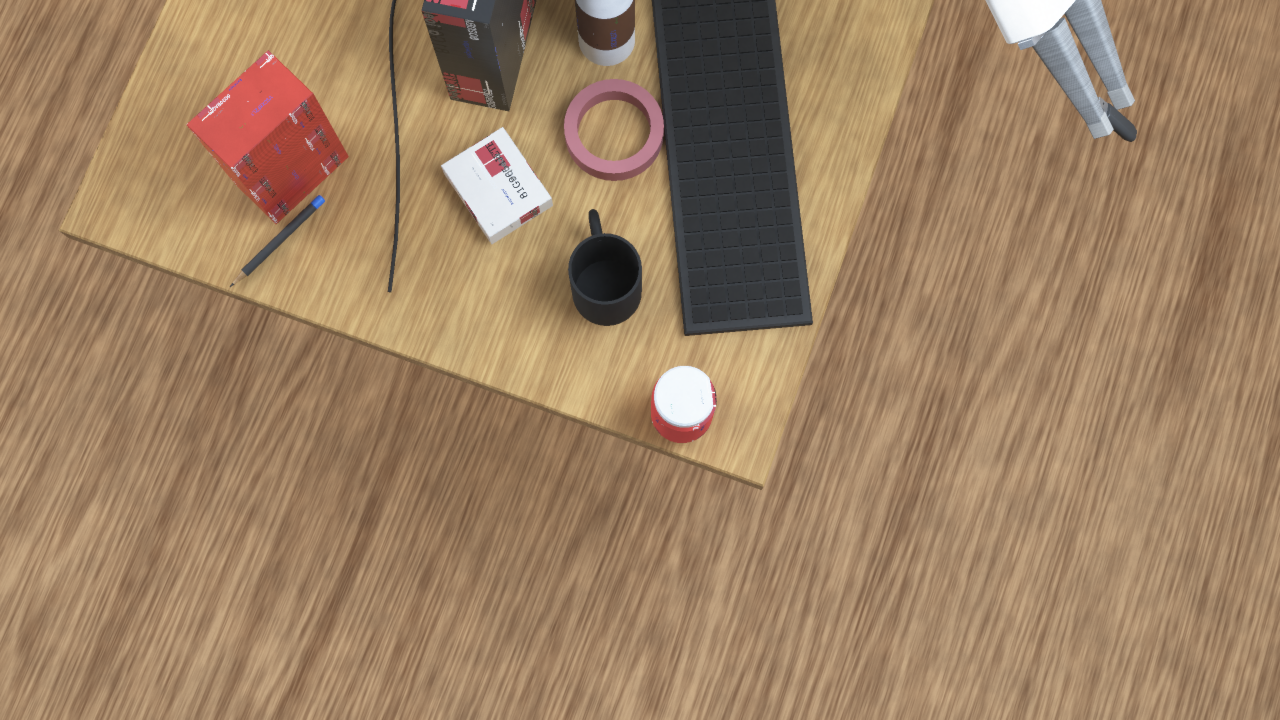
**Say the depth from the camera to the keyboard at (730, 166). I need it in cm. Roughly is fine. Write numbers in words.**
one hundred fifty-two centimetres

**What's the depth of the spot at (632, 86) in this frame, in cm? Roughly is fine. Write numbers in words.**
one hundred fifty-three centimetres

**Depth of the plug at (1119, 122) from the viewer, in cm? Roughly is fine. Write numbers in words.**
one hundred fifteen centimetres

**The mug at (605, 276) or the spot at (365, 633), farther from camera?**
the spot at (365, 633)

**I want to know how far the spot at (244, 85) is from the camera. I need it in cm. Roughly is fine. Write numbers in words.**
one hundred thirty-seven centimetres

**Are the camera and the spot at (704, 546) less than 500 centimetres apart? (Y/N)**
Y

